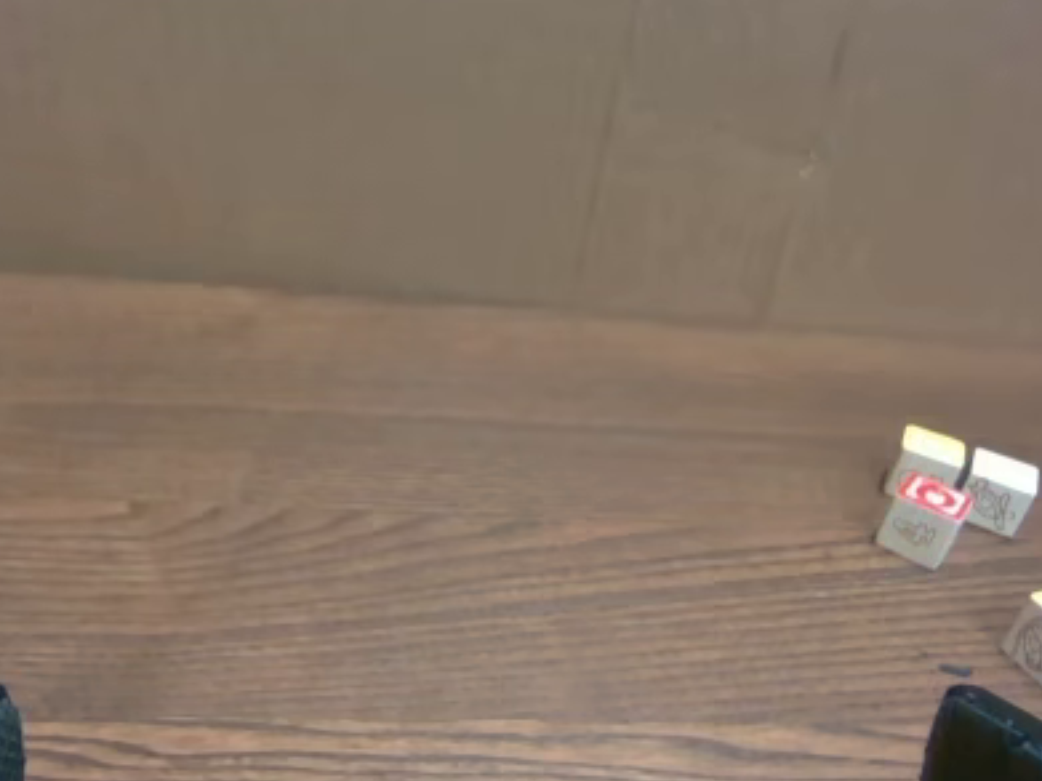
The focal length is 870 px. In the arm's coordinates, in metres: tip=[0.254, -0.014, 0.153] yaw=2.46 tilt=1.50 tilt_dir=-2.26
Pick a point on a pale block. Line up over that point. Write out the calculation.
Pale block: at (1000, 486)
Going straight down, the gripper lands: below the image
Offset right in the image ≈ 0.291 m
Offset up in the image ≈ 0.294 m
Image right, in the arm's axes = (cos(yaw), sin(yaw)) = (cos(2.46), sin(2.46)) = (-0.777, 0.630)
Image up, in the arm's axes = (-sin(yaw), cos(yaw)) = (-0.630, -0.777)
Move = offset right × image right + offset up × image up = 0.291 × (-0.777, 0.630) + 0.294 × (-0.630, -0.777) = (-0.411, -0.045) m
New position = tip + move = (0.254, -0.014) + (-0.411, -0.045) = (-0.157, -0.059) m
Distance to move = √((-0.411)² + (-0.045)²) = 0.413 m
Lined up already (within 0.02 m)? 0.413 ≥ 0.02, so no
